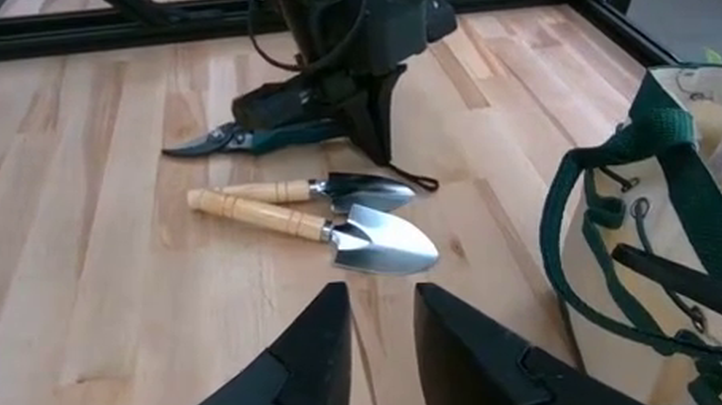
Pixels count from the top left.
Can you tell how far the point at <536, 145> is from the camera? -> 0.449 metres
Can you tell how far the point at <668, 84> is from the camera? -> 0.268 metres
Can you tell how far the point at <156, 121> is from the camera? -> 0.477 metres
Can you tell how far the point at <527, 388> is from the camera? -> 0.065 metres
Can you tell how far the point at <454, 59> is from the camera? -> 0.560 metres
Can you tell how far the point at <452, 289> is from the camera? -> 0.337 metres
